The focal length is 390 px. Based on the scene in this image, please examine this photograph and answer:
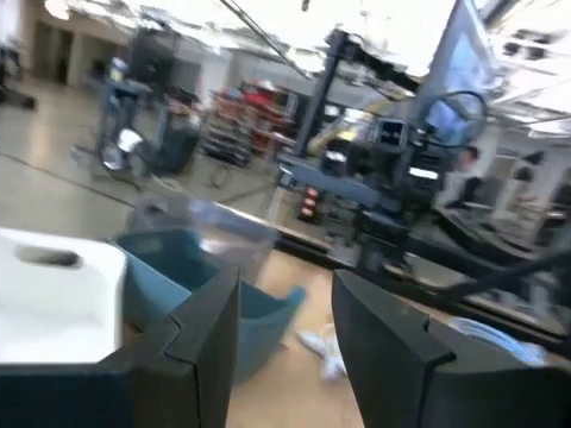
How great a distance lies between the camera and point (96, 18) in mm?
4285

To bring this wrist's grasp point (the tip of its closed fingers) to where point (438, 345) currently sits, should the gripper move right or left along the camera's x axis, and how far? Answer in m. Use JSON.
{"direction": "right", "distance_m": 0.025}

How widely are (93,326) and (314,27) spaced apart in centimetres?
409.2

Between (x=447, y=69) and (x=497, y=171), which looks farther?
(x=497, y=171)

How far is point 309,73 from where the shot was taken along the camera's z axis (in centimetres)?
431.0

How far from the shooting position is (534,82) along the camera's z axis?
12.566 feet

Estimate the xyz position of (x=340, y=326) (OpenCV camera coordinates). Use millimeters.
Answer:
(14, 28, 99)

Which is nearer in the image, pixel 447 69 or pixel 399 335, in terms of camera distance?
pixel 399 335

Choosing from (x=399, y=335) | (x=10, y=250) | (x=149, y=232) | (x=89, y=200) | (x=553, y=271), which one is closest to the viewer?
(x=399, y=335)

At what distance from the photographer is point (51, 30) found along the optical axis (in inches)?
170.46

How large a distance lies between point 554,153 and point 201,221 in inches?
173.07

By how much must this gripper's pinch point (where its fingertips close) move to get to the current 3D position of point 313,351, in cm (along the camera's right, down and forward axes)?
(2.7, 11.6, 27.5)

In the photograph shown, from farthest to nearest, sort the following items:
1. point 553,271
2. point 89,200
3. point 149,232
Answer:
point 89,200
point 553,271
point 149,232

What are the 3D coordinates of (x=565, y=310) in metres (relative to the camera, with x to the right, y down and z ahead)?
(0.472, 0.165, 0.689)

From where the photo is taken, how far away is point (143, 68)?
3670 mm

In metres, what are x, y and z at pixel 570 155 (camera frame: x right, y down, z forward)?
(2.708, -0.561, 3.906)

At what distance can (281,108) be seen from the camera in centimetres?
439.7

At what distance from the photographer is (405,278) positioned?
2.293ft

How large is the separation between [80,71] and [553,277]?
5.12 meters

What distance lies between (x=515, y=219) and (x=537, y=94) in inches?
47.58

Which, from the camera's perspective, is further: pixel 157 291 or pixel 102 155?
pixel 102 155

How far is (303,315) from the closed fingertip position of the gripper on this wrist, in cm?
36.2

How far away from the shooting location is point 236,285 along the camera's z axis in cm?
9.4

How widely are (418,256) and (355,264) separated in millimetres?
153

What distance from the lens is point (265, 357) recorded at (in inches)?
13.94

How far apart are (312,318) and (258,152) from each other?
4.15m

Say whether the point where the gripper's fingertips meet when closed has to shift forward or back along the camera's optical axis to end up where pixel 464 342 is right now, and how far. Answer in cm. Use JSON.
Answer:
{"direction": "back", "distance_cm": 4.3}
